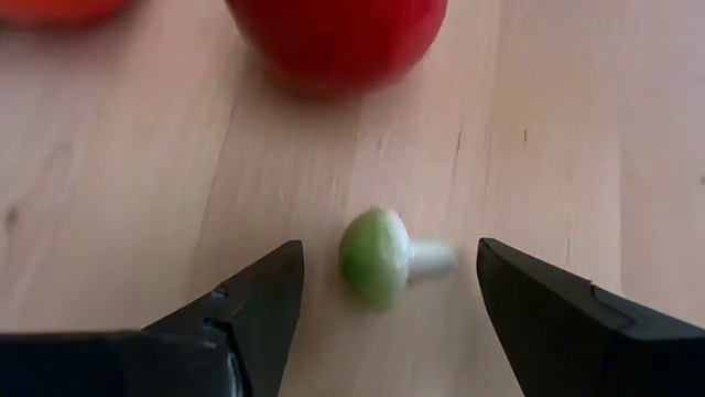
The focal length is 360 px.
> In the camera view, which horizontal direction from the red apple located at (336, 39) is the gripper in?
right
> If the red apple located at (336, 39) had to go to where the small pale-green mushroom located at (380, 259) is, what would the move be in the camera's left/right, up/down and forward/back directions? Round it.
right 1 cm, down 6 cm, forward 1 cm
